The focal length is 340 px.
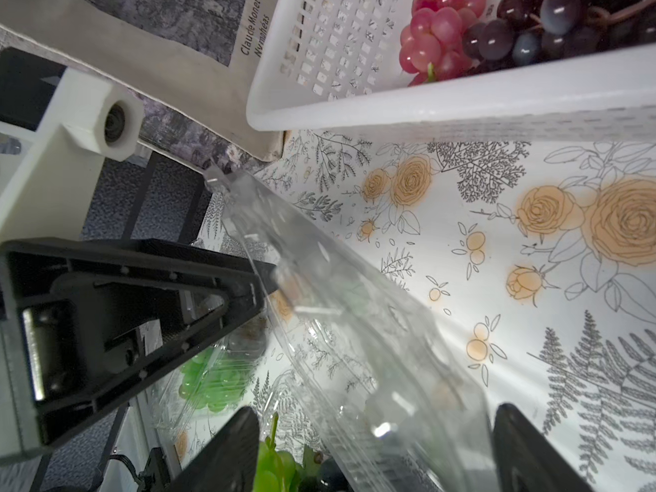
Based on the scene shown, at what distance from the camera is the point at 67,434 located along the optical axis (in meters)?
0.127

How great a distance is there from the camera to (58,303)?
5.05 inches

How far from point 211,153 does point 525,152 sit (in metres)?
0.454

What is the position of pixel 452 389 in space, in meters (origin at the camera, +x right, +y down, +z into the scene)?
(0.073, 0.078, 0.191)

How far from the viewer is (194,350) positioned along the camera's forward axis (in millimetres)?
143

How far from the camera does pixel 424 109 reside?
116mm

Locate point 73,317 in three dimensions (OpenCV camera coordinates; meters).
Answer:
(-0.087, 0.023, 0.129)

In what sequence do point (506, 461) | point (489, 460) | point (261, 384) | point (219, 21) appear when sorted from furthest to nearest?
point (219, 21), point (261, 384), point (489, 460), point (506, 461)

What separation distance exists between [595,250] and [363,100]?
13.1 cm

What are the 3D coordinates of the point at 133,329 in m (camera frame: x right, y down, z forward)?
(-0.078, 0.031, 0.151)

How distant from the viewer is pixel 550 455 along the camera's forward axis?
0.229 ft

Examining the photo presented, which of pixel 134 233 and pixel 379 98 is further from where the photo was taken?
pixel 134 233

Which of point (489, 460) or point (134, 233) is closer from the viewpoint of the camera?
point (489, 460)

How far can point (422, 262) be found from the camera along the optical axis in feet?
0.753

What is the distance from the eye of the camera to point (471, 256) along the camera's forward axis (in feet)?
0.659

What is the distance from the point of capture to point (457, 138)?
219 millimetres

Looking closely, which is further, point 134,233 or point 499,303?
point 134,233

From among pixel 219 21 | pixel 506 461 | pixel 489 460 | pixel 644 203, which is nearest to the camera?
pixel 506 461

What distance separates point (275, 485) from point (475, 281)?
161 millimetres

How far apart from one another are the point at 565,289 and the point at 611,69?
0.116m

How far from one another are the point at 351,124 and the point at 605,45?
11.5 centimetres

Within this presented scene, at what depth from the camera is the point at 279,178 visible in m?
0.440

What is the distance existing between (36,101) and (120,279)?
84mm
